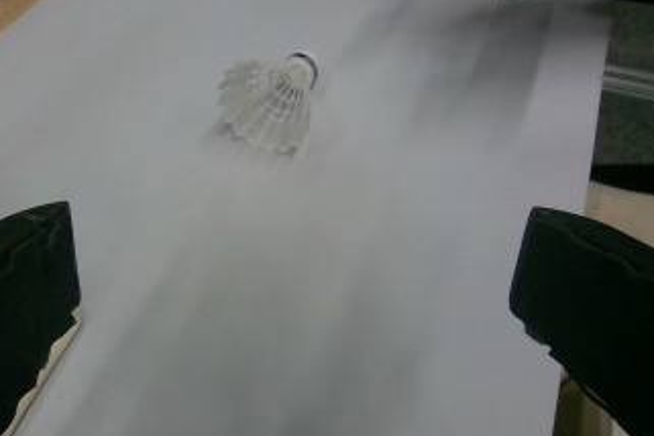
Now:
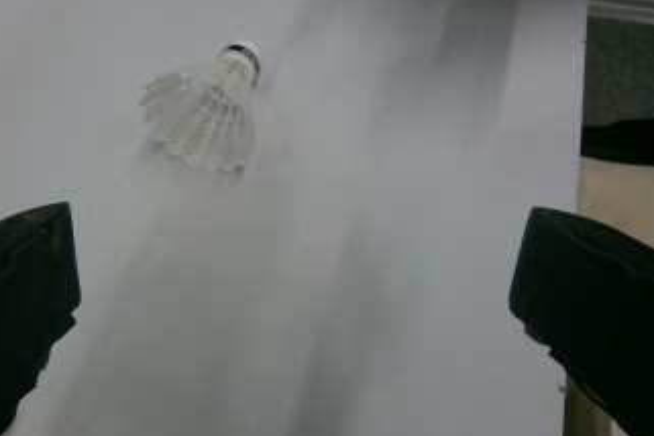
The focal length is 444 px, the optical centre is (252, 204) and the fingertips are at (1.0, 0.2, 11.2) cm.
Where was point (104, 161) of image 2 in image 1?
[179, 136]
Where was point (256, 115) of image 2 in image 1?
[311, 109]
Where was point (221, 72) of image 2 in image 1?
[288, 67]
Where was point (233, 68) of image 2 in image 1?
[297, 67]
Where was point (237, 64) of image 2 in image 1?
[300, 66]
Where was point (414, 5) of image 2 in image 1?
[454, 36]
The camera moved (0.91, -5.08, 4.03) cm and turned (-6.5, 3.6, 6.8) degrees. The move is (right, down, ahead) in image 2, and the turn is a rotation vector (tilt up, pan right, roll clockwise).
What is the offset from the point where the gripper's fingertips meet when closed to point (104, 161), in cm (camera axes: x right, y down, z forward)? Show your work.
Same point in image 1: (179, 136)
Lens distortion: small
With the camera's turn undone = (179, 136) rotated by (6.5, -3.6, -6.8) degrees = (137, 93)
Parallax in y = 93 - 161 = -68 px
Pixels from centre = 93 - 204 = -111 px
Depth = (focal length * move down - pixels from centre * move ahead) / parallax = (444 * (-5.08) - (-111) * 4.03) / (-68) = (-2255.52 - (-447.33)) / (-68) = -1808.19 / (-68) = 26.6 cm
Right of the camera = (x - centre x) * depth / focal length = (104 - 252) * 26.6 / 444 = -8.9 cm
Down from the camera = (y - centre y) * depth / focal length = (161 - 204) * 26.6 / 444 = -2.6 cm
From the fingertips = (right, down, depth) - fingertips = (-8.9, -2.6, 26.6) - (1.0, 0.2, 11.2) = (-9.9, -2.8, 15.4) cm
Would closing now pinch that exact spot? no
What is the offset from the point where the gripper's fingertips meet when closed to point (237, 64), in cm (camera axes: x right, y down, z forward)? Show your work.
Same point in image 1: (300, 66)
Lens distortion: small
With the camera's turn undone = (300, 66) rotated by (6.5, -3.6, -6.8) degrees = (253, 6)
Parallax in y = 6 - 64 = -58 px
Pixels from centre = 6 - 204 = -198 px
Depth = (focal length * move down - pixels from centre * move ahead) / parallax = (444 * (-5.08) - (-198) * 4.03) / (-58) = (-2255.52 - (-797.94)) / (-58) = -1457.58 / (-58) = 25.1 cm
Right of the camera = (x - centre x) * depth / focal length = (237 - 252) * 25.1 / 444 = -0.8 cm
Down from the camera = (y - centre y) * depth / focal length = (64 - 204) * 25.1 / 444 = -7.9 cm
From the fingertips = (right, down, depth) - fingertips = (-0.8, -7.9, 25.1) - (1.0, 0.2, 11.2) = (-1.8, -8.1, 13.9) cm
Would closing now pinch that exact spot? no
